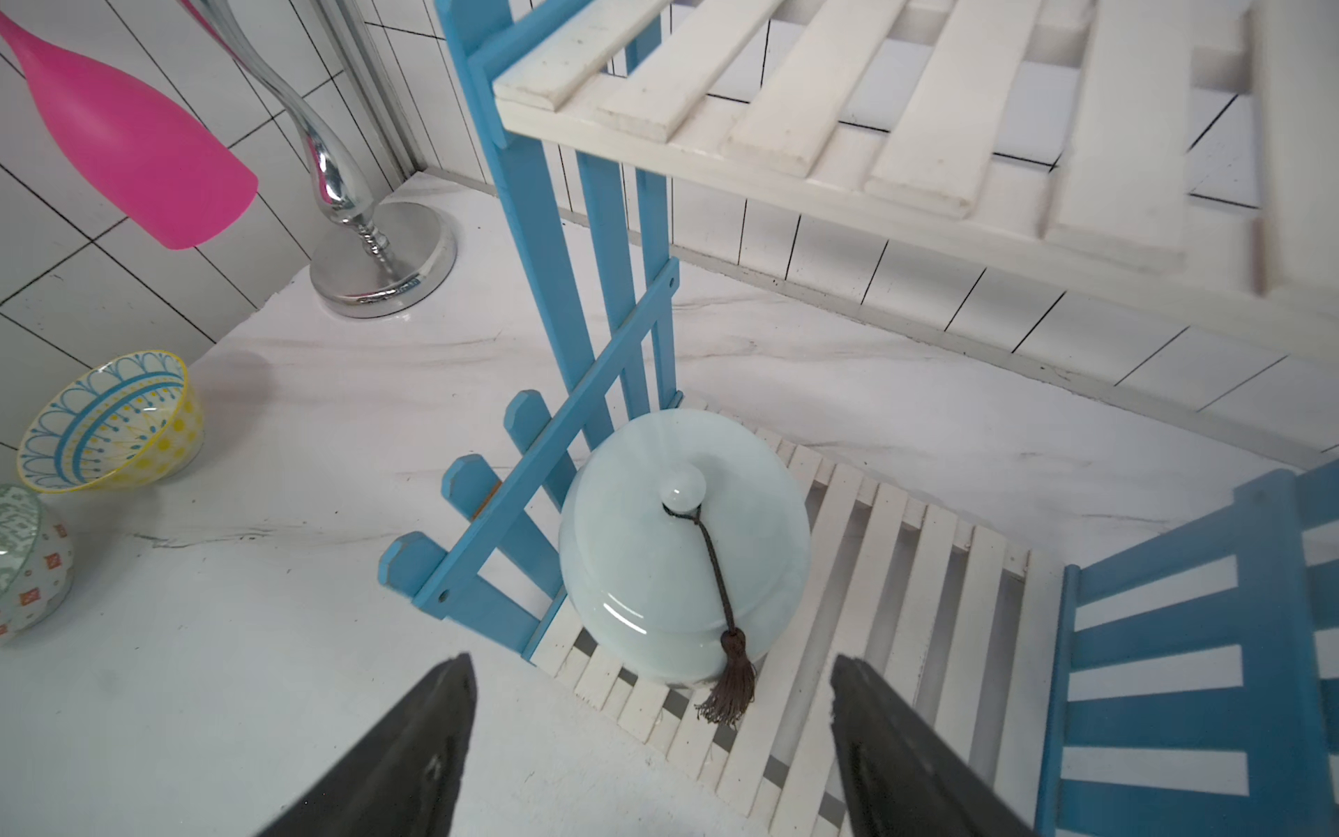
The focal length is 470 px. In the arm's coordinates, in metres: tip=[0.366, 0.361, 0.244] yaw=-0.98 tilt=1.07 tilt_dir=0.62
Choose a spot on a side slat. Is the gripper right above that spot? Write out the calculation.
Side slat: pixel (1118, 204)
Where the gripper would land: (673, 740)
Offset right in the picture: about 0.085 m
Offset up in the picture: about 0.064 m
Picture right, in the arm's axes = (cos(yaw), sin(yaw)) = (cos(-0.98), sin(-0.98)) = (0.557, -0.830)
Picture up, in the arm's axes = (-sin(yaw), cos(yaw)) = (0.830, 0.557)
Move = offset right * picture right + offset up * picture up = 0.085 * (0.557, -0.830) + 0.064 * (0.830, 0.557) = (0.100, -0.035) m
Goal = tip + move = (0.366, 0.361) + (0.100, -0.035) = (0.466, 0.326) m
Length of the move = sqrt(0.100^2 + (-0.035)^2) = 0.106 m
Lined up (within 0.02 m)? 0.106 >= 0.02, so no
